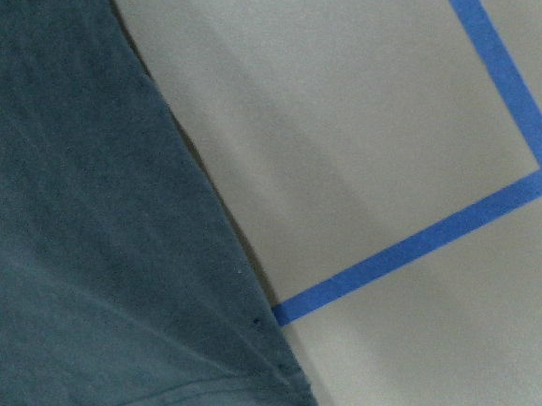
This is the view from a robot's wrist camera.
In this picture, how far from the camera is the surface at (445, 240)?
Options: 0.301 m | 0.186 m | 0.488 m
0.186 m
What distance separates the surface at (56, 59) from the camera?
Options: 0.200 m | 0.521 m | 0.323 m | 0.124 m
0.200 m
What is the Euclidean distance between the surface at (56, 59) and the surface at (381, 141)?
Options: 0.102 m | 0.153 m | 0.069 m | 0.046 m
0.153 m
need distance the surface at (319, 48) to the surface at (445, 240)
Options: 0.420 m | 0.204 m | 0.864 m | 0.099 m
0.099 m
